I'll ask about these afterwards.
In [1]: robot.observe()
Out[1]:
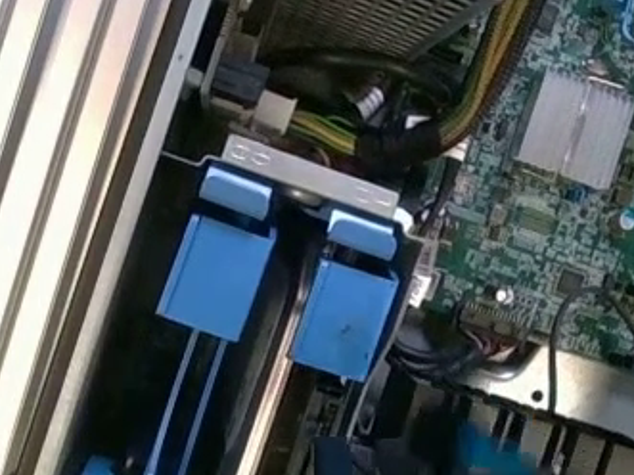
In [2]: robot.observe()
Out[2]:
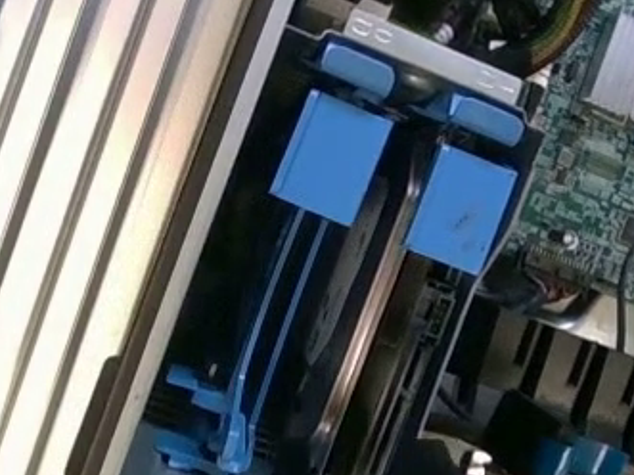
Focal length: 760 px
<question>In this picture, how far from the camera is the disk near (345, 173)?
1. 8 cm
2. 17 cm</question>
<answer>2. 17 cm</answer>
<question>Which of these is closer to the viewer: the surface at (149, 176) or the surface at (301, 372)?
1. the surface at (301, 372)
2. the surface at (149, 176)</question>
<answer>1. the surface at (301, 372)</answer>
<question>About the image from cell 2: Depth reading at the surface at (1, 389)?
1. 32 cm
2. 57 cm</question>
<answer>1. 32 cm</answer>
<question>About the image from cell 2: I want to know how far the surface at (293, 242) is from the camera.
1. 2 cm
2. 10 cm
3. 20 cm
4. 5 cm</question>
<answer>3. 20 cm</answer>
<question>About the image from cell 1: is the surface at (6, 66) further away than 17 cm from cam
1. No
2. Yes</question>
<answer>2. Yes</answer>
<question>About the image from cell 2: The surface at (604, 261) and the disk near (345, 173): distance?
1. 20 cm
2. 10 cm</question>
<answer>1. 20 cm</answer>
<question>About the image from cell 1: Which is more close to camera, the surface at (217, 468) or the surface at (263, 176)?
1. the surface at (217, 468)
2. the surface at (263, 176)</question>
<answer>2. the surface at (263, 176)</answer>
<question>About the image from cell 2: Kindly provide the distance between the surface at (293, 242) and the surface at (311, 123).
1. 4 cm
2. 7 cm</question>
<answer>1. 4 cm</answer>
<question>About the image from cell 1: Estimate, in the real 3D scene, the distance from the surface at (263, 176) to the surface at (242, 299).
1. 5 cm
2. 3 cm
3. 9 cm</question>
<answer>2. 3 cm</answer>
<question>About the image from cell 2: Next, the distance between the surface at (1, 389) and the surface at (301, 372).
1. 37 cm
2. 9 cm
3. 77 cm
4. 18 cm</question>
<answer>4. 18 cm</answer>
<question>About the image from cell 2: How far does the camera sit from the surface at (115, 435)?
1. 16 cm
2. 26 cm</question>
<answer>1. 16 cm</answer>
